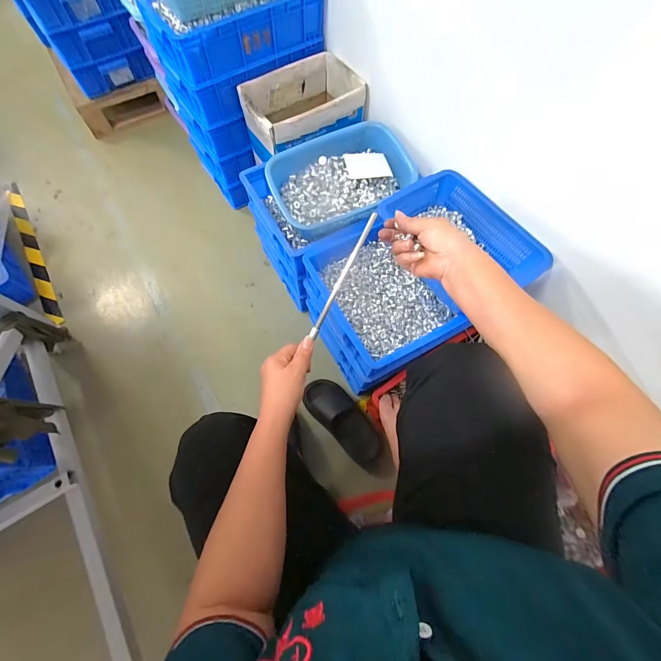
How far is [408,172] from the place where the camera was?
2.480 ft

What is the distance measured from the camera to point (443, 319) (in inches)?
27.27

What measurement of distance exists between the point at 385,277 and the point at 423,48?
547 millimetres

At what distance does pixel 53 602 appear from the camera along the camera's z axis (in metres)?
0.870

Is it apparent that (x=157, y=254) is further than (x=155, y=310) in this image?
Yes

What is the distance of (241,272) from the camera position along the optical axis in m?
1.013

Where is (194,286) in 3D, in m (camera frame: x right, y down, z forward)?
(-0.426, -0.139, 0.960)

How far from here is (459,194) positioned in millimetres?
720

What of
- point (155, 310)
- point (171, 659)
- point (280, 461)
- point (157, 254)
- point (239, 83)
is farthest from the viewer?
point (157, 254)

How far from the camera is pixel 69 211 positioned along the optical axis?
1.106m

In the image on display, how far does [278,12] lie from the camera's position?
753 millimetres

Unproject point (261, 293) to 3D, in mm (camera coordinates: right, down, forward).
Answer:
(-227, -123, 1008)

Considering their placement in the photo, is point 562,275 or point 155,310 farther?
point 155,310

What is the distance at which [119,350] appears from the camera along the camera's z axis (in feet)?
2.973

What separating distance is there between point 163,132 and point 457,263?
156.1cm

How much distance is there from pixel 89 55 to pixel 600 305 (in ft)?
5.756

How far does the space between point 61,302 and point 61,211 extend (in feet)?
1.328

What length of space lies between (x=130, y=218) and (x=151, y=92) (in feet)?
2.004

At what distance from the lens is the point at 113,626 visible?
0.569 metres

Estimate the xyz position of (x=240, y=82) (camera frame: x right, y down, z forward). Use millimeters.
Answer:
(-243, -665, 808)

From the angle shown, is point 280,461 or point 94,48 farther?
point 94,48

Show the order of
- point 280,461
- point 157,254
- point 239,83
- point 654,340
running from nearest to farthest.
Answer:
1. point 280,461
2. point 654,340
3. point 239,83
4. point 157,254

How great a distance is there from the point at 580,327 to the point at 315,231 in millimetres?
614
